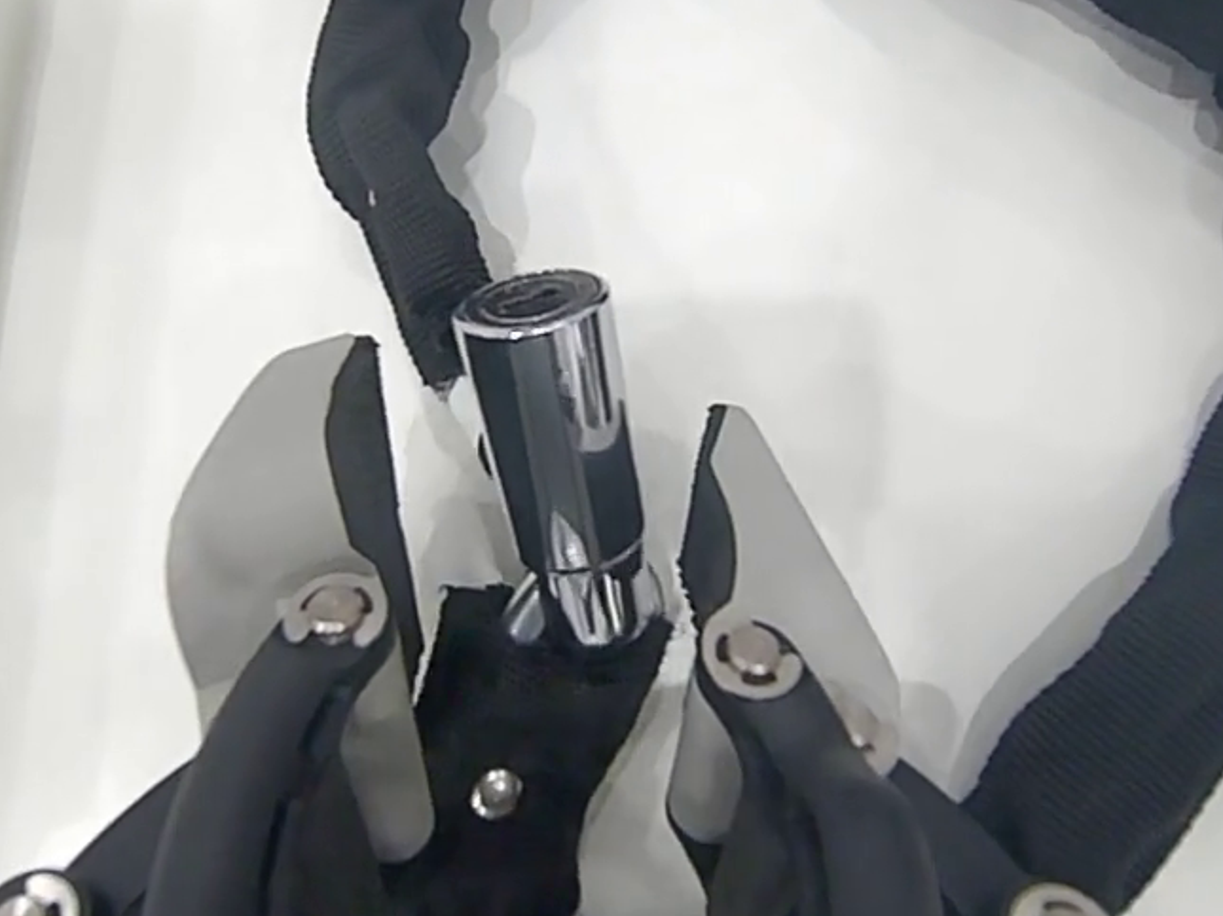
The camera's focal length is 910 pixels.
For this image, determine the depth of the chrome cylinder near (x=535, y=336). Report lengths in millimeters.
103 mm
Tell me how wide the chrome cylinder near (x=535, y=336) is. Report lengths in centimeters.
1.7 cm
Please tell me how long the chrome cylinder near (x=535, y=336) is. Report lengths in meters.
0.048 m
